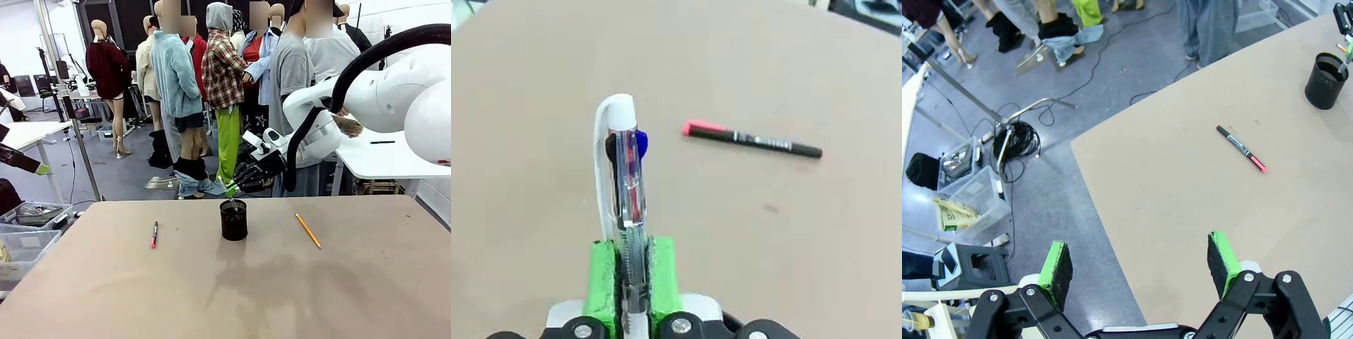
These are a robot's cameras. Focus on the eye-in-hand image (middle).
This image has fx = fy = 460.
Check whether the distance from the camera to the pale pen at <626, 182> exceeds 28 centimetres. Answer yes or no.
no
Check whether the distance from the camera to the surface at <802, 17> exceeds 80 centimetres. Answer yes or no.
no
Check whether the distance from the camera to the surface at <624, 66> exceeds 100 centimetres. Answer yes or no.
no
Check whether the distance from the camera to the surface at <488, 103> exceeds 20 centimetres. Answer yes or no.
yes
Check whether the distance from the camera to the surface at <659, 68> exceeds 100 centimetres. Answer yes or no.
no
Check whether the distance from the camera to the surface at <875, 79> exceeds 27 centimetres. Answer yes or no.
yes
